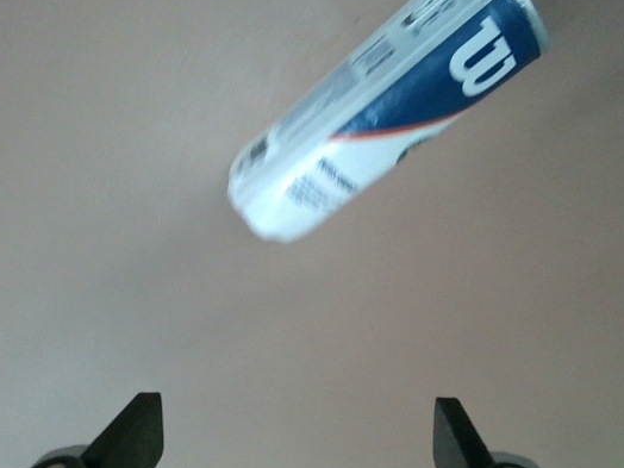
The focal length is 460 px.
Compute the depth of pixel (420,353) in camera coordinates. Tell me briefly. 42.8 cm.
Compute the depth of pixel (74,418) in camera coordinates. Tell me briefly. 55.5 cm.
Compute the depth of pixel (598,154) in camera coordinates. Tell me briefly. 32.2 cm.
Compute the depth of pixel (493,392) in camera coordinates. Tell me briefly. 43.5 cm.
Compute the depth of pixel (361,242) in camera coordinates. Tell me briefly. 38.5 cm.
